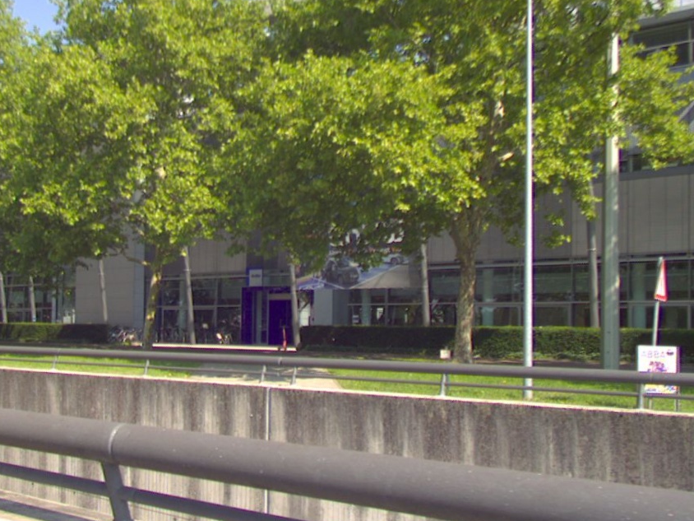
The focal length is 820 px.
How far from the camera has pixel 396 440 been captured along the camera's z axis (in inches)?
420

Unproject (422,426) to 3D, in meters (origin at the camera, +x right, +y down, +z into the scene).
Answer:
(0.90, 2.01, 10.51)

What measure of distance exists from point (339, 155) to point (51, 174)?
13999 millimetres

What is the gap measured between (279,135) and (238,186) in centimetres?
821

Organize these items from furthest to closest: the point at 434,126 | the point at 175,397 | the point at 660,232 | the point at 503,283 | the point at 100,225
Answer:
the point at 503,283 > the point at 660,232 > the point at 100,225 > the point at 434,126 > the point at 175,397

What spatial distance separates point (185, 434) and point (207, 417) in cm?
53

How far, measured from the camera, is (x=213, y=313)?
5636 cm

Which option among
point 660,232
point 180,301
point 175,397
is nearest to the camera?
point 175,397

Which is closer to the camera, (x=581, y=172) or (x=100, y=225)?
(x=581, y=172)

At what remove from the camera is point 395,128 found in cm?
2000

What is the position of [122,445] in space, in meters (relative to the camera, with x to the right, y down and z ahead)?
(-3.70, 2.99, 13.09)

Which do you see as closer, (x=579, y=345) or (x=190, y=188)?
(x=190, y=188)

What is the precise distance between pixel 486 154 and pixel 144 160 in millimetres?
11789

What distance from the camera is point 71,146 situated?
97.2ft

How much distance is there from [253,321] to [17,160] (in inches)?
986

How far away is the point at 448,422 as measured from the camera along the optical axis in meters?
10.4

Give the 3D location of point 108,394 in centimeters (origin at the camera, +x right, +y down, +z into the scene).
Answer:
(-400, 220, 1333)

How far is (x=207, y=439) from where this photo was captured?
480 inches

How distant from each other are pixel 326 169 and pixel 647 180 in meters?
26.8

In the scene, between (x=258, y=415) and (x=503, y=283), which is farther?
(x=503, y=283)

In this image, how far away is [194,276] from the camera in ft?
190

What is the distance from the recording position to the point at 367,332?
36.9m

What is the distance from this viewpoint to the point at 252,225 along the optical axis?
2441 centimetres
